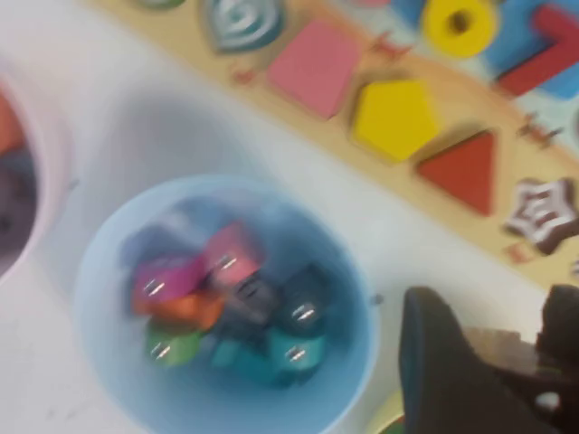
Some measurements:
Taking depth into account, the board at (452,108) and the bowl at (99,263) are 162 mm apart.
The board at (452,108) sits 235 mm from the camera.
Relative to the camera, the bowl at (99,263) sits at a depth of 225 mm.
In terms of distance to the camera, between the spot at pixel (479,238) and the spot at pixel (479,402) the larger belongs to the spot at pixel (479,238).
